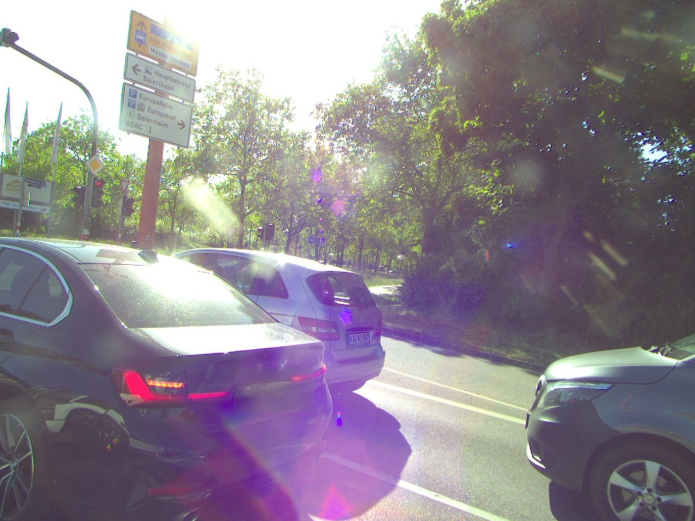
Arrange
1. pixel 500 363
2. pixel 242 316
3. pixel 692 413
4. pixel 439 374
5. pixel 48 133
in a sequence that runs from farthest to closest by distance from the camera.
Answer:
pixel 48 133 → pixel 500 363 → pixel 439 374 → pixel 692 413 → pixel 242 316

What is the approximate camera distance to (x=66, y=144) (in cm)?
3736

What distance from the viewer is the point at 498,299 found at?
15908 millimetres

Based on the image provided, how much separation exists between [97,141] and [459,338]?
118 ft

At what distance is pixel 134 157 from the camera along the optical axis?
74776 millimetres

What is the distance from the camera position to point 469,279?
15.4 meters

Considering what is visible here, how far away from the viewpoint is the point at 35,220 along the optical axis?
216 feet

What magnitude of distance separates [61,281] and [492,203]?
13561 millimetres

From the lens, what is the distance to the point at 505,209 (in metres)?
14.0

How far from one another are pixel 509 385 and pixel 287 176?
93.6 feet

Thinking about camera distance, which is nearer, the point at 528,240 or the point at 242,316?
the point at 242,316

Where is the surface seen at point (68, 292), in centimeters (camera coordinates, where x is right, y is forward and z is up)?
(-149, 259, -16)

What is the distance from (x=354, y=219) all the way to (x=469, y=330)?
57.0 feet

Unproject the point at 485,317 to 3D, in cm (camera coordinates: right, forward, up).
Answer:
(412, 1517, -165)

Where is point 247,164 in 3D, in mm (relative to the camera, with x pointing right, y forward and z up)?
(-6886, 34144, 6372)

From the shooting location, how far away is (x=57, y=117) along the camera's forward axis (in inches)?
1348

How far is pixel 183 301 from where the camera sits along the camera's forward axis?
2.94 m

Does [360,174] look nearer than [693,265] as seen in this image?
No

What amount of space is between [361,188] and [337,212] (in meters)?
2.32

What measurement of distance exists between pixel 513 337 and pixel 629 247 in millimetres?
5400

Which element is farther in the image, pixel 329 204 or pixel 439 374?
pixel 329 204

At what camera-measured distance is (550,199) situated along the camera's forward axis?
1421 cm

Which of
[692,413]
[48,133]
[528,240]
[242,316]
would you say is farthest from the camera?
[48,133]
